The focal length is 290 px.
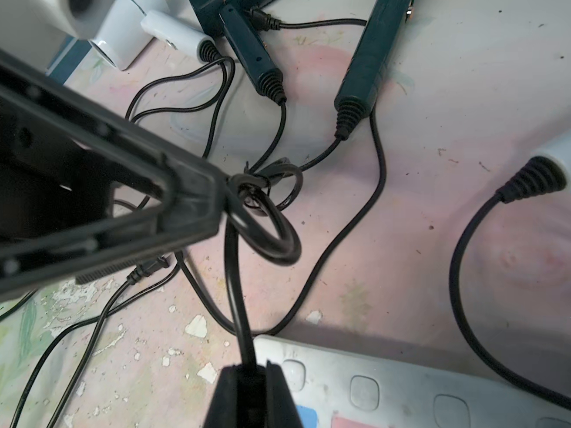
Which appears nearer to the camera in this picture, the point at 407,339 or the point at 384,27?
the point at 407,339

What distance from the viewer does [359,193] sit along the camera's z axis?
0.851ft

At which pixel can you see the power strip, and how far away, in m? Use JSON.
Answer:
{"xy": [454, 401], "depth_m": 0.170}

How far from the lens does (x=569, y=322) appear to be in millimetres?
197

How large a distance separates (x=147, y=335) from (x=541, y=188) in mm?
312

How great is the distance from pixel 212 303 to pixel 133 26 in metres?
0.39

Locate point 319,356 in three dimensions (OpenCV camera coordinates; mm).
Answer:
(19, 83, 190)

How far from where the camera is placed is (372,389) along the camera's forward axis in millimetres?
178

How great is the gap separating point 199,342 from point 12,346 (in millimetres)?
233

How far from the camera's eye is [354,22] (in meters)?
0.34

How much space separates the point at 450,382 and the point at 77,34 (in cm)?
21.8

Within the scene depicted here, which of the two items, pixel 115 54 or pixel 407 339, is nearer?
pixel 407 339

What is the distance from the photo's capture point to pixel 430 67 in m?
0.29

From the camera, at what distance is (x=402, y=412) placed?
172mm

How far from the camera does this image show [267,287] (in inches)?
9.65

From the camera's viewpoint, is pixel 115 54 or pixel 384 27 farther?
pixel 115 54

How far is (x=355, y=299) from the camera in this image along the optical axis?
227 millimetres

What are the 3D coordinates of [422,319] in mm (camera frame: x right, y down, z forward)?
(89, 65, 213)
